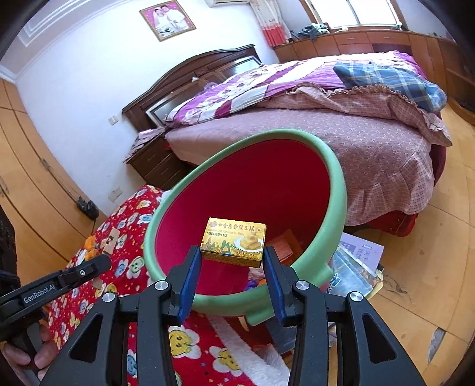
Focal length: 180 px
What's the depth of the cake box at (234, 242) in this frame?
11.5 centimetres
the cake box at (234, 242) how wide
4.0 centimetres
